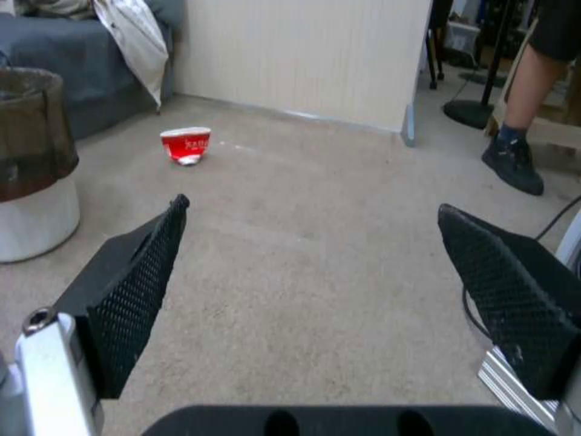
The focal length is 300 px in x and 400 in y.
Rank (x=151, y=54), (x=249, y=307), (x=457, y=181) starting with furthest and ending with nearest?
(x=151, y=54)
(x=457, y=181)
(x=249, y=307)

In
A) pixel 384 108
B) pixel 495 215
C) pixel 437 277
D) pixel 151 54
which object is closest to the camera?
pixel 437 277

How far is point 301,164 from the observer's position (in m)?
1.032

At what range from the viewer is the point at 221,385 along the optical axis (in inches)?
17.29

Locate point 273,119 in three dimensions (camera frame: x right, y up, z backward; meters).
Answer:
(-0.078, 0.343, -1.359)

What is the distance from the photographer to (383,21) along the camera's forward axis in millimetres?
1231

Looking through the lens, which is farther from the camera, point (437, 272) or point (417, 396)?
point (437, 272)

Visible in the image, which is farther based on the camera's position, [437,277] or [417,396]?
[437,277]

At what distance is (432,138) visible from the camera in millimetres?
1350

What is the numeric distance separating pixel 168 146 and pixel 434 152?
102.4 centimetres

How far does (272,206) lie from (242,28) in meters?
0.855

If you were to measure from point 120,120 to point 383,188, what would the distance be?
3.407 feet

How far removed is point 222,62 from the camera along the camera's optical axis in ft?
4.723

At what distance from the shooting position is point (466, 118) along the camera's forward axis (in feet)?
5.100

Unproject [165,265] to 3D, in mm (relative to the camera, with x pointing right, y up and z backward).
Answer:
(-42, -12, -99)

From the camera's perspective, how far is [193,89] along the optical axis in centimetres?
152.1

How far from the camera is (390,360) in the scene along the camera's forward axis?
1.611 feet

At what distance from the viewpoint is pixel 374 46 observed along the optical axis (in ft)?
4.175

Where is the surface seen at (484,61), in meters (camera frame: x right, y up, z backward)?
(2.141, 1.313, -3.248)

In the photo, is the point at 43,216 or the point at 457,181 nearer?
the point at 43,216

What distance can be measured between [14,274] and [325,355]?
1.960 ft

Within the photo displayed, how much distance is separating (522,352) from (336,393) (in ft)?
1.314

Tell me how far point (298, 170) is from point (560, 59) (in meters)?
0.855
